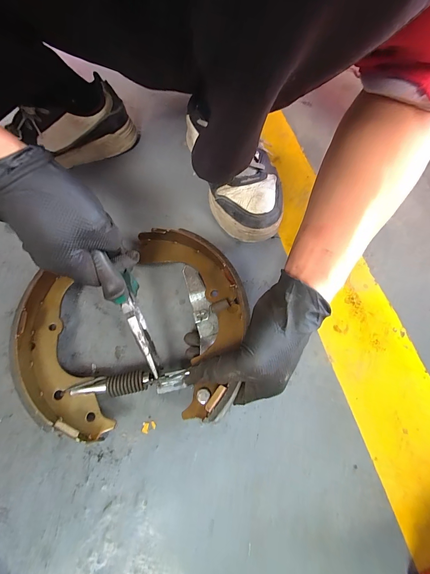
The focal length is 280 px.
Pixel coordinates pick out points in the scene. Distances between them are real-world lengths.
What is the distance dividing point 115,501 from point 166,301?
0.213m

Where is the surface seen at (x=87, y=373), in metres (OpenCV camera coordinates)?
(-0.150, 0.100, 0.327)

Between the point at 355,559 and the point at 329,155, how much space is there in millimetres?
389

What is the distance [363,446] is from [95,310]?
344 mm

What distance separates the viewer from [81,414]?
28.3 centimetres

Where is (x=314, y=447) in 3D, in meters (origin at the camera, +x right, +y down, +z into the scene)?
(0.104, 0.167, 0.304)

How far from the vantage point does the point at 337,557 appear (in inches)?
10.63

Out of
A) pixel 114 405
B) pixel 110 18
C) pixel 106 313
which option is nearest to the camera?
pixel 114 405

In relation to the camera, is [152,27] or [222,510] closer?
[222,510]

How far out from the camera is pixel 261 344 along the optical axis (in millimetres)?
248

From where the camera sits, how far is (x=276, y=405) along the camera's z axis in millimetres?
321

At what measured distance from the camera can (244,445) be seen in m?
0.304

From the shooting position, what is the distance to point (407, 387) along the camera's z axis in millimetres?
330

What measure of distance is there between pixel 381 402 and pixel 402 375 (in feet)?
0.139

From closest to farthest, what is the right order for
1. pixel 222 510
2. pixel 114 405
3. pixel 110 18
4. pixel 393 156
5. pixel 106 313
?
pixel 393 156
pixel 222 510
pixel 114 405
pixel 106 313
pixel 110 18

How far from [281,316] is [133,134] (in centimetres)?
42.6

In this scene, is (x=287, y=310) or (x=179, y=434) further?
(x=179, y=434)

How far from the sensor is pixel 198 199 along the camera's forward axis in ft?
1.444

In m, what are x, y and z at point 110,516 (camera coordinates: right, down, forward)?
(-0.101, 0.220, 0.274)

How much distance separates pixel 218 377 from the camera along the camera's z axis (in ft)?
0.833

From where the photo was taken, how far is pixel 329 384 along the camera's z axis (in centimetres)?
33.1

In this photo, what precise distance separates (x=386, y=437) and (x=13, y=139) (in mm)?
433

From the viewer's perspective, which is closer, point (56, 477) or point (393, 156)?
point (393, 156)
